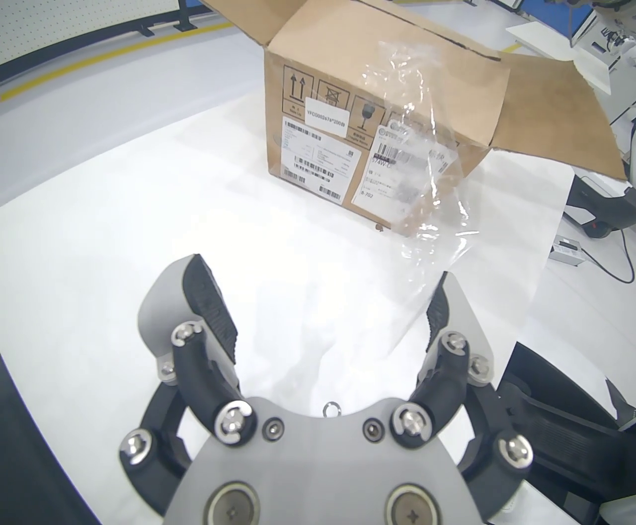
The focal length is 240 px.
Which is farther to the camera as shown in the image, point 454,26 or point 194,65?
point 454,26

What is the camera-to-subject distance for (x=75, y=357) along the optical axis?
0.21m

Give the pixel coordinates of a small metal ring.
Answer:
(331, 409)

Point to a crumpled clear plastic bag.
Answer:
(423,163)

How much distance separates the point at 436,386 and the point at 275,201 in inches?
12.44

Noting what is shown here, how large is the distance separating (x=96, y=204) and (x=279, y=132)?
252 millimetres

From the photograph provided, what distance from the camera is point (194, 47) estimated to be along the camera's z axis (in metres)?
1.63

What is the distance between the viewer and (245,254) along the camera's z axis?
11.68 inches

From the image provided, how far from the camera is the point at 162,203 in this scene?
306 millimetres

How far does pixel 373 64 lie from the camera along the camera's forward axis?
0.746ft

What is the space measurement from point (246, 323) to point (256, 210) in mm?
157

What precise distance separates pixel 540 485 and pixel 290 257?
880 millimetres

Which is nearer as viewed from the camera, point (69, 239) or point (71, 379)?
point (71, 379)

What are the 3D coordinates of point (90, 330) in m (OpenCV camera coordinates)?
(-0.240, 0.070, 0.228)

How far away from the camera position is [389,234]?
350 mm

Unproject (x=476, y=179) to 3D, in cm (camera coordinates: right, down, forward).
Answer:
(28.8, -15.7, 44.3)

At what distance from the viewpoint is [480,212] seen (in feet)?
1.33

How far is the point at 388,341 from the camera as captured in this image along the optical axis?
28.0cm

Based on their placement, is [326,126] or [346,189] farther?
[346,189]
